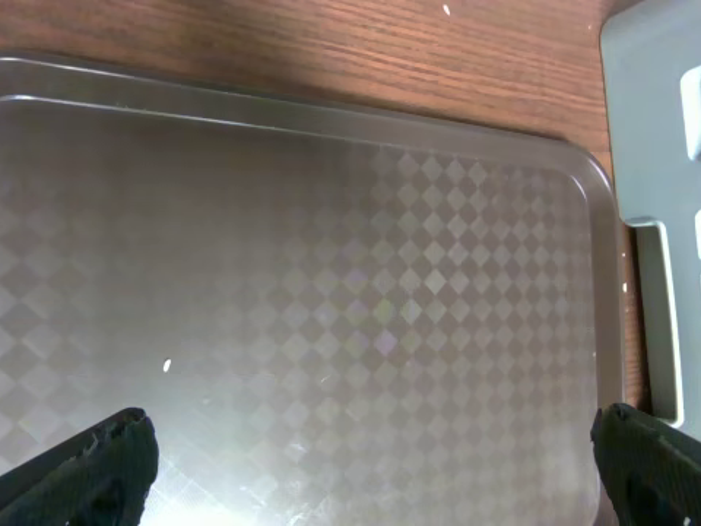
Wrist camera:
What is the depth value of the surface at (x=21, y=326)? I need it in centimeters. about 21.3 centimeters
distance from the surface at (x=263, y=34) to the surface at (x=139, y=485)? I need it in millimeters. about 242 millimeters
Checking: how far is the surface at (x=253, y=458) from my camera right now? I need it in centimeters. about 24.6 centimeters
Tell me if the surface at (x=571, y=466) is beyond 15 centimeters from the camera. yep
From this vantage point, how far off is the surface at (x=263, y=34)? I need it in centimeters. about 26.5 centimeters
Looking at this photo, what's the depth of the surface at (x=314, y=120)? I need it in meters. about 0.270 meters
